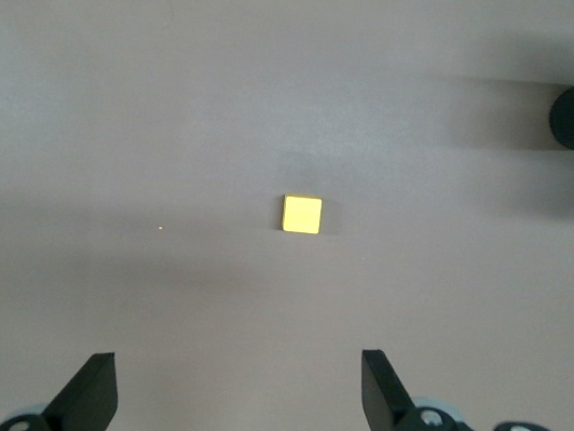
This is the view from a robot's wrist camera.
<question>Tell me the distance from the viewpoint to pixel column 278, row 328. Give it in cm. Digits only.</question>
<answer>65.5</answer>
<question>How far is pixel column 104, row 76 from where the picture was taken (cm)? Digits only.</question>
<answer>59.5</answer>
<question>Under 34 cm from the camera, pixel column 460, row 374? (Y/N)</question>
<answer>N</answer>
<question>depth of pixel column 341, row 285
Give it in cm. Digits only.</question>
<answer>65.1</answer>
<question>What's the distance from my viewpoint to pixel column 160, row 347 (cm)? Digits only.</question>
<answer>65.0</answer>
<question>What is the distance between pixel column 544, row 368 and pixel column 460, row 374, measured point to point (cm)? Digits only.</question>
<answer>13.4</answer>
